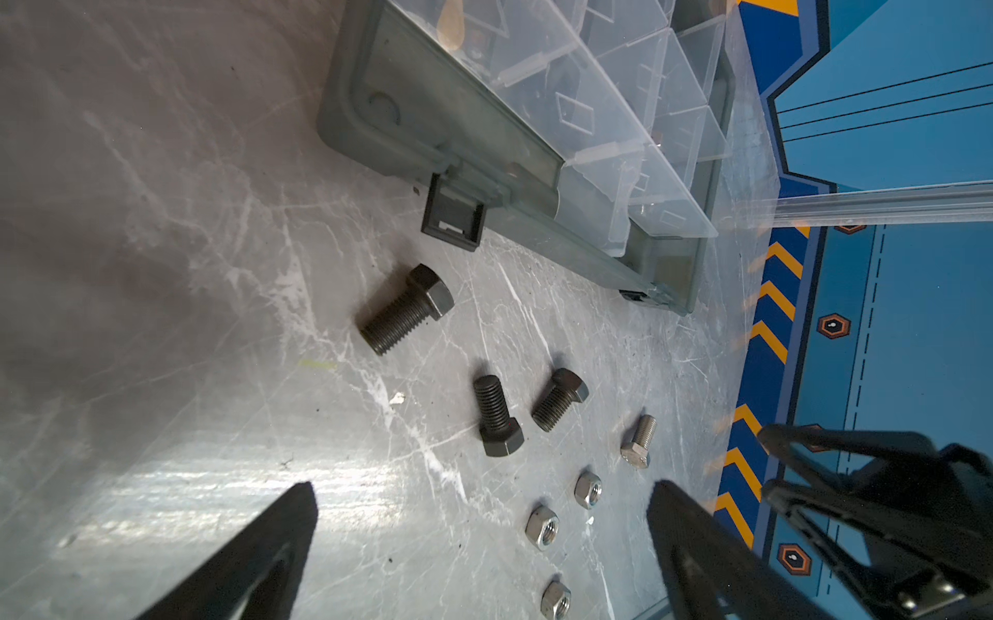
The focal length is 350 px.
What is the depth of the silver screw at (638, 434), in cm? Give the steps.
Physical size ≈ 4.8 cm
Edges: (633, 466), (642, 416)
Size in the image = sqrt((642 - 633)^2 + (466 - 416)^2) = 51 px
Depth = focal length * physical size / size in the image = 350 * 4.8 / 51 = 32.9 cm
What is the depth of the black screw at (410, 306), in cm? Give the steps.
Physical size ≈ 4.0 cm
Edges: (367, 343), (441, 281)
Size in the image = sqrt((441 - 367)^2 + (343 - 281)^2) = 97 px
Depth = focal length * physical size / size in the image = 350 * 4.0 / 97 = 14.4 cm
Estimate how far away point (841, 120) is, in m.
0.530
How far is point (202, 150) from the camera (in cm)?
11.5
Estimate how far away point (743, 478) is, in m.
0.668
